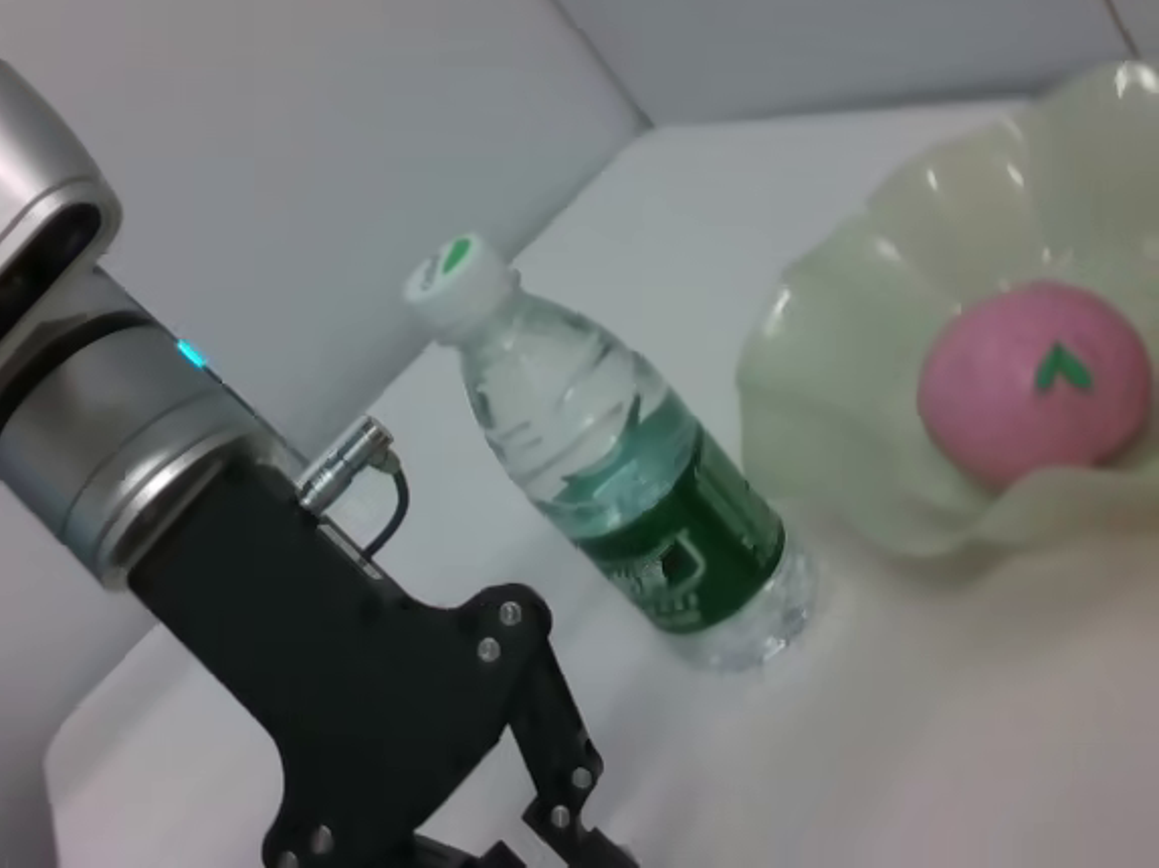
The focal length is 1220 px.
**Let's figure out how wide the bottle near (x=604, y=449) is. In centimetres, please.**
About 5.6 centimetres

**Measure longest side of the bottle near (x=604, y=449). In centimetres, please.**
About 17.9 centimetres

